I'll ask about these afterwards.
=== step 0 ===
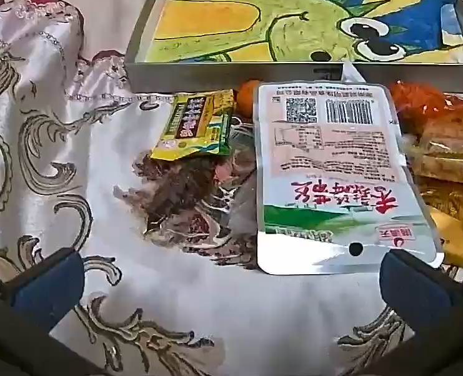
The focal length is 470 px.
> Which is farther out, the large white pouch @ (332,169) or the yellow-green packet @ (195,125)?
That's the yellow-green packet.
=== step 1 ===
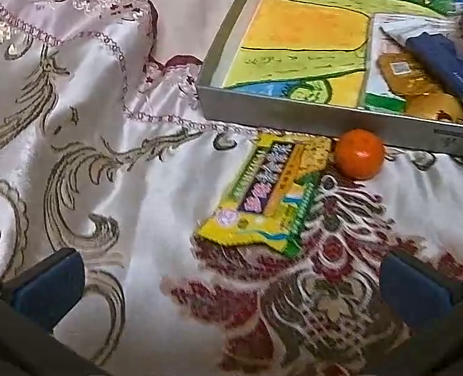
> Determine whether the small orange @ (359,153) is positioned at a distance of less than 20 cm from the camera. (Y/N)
N
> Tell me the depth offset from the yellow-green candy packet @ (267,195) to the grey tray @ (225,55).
The grey tray @ (225,55) is 10.5 cm farther back.
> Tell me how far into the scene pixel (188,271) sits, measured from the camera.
24.7 cm.
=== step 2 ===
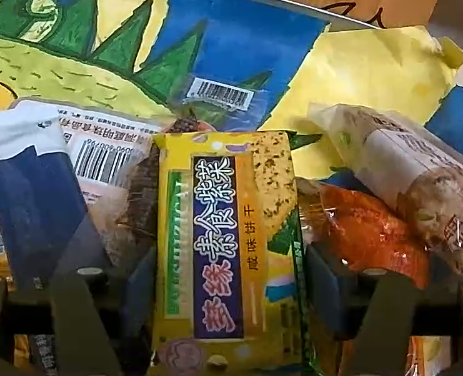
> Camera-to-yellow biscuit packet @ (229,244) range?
Approximately 14.9 cm.
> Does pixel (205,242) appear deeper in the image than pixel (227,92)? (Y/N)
N
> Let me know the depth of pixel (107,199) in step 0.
The camera is 30.4 cm from pixel (107,199) in step 0.
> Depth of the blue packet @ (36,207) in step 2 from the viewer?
Close to 17.1 cm.
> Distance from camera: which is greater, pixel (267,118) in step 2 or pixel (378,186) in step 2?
Farther: pixel (267,118) in step 2
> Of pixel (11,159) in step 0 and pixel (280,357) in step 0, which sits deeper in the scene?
Pixel (11,159) in step 0 is further away.
